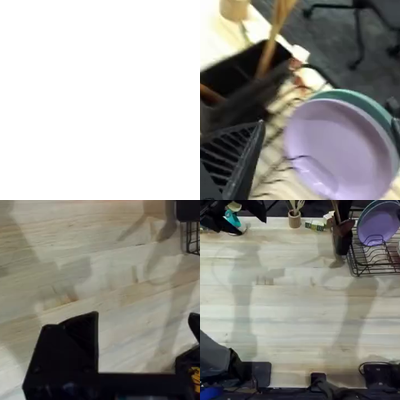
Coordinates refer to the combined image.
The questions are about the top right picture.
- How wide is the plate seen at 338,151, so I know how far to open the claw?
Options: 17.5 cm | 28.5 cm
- 17.5 cm
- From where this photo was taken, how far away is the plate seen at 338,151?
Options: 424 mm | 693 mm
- 424 mm
